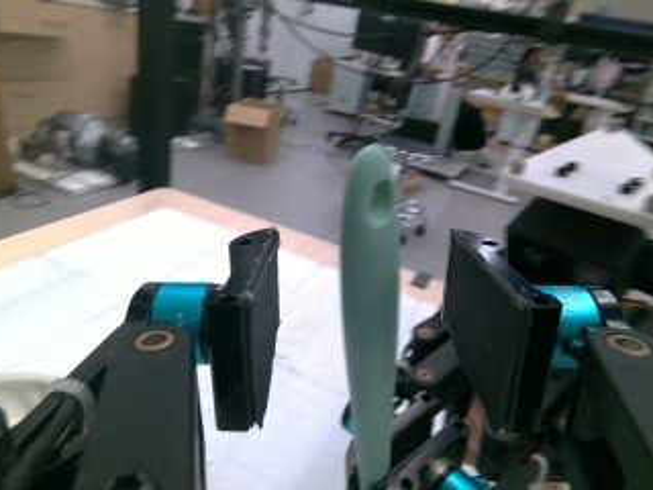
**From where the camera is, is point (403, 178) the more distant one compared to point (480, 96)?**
no

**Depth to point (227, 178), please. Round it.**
about 9ft

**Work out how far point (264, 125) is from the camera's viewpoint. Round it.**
about 9ft

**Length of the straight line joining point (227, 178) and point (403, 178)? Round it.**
about 3ft

